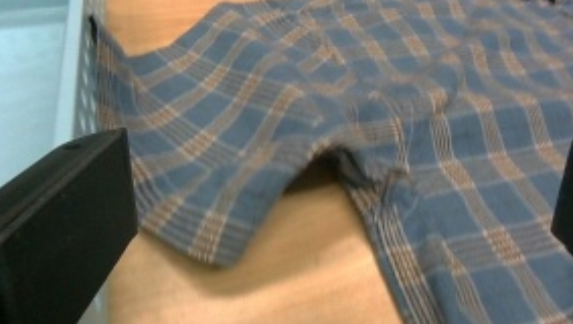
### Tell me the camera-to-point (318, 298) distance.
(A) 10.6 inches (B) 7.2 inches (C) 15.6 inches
B

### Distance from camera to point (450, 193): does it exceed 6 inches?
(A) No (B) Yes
B

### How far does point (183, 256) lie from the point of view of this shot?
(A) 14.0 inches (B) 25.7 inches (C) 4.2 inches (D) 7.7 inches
D

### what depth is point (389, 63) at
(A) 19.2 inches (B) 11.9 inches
B

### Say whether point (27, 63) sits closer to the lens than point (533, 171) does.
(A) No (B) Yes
A

